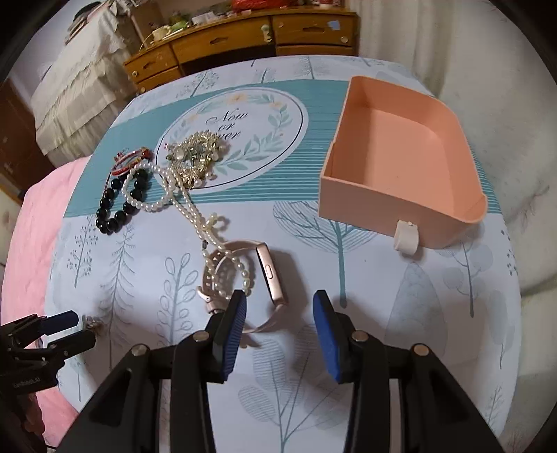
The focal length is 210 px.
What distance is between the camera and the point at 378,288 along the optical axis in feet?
0.461

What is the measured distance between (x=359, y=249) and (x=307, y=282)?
4.7 cm

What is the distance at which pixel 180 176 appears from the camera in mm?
204

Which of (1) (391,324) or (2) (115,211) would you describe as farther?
(2) (115,211)

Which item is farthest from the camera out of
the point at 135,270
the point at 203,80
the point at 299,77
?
the point at 203,80

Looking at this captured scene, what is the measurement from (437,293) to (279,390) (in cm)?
14.0

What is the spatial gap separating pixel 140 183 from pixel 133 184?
32 mm

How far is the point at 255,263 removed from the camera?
0.528 feet

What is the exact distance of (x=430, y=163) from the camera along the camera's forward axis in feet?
0.573

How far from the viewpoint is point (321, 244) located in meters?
0.159

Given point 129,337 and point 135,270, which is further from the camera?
point 135,270

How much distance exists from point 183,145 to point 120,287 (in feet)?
0.565

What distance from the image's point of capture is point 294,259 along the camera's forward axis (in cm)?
15.7

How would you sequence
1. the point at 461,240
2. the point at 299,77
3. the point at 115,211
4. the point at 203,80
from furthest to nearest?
the point at 203,80
the point at 299,77
the point at 115,211
the point at 461,240

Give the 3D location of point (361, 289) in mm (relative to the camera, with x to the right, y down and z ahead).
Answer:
(59, 35, 142)

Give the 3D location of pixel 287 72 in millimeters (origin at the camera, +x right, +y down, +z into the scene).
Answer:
(13, -283, 279)

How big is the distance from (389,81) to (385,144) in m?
0.193

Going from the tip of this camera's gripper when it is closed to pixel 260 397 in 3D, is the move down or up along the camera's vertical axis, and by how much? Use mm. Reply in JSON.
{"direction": "down", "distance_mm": 76}

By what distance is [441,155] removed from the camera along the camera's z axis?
0.177 metres

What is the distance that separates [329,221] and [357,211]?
29mm

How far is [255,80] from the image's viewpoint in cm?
27.8

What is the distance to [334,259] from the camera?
15.3cm

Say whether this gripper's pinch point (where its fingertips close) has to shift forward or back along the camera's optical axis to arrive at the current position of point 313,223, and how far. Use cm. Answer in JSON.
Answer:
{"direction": "forward", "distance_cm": 3.7}

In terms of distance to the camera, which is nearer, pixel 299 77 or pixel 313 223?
pixel 313 223

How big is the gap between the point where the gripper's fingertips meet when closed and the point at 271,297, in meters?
0.012

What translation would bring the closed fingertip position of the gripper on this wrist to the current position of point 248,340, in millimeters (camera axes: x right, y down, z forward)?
(-23, 35, 10)

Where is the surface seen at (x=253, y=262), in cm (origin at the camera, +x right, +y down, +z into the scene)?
(-2.0, 1.7, 16.1)
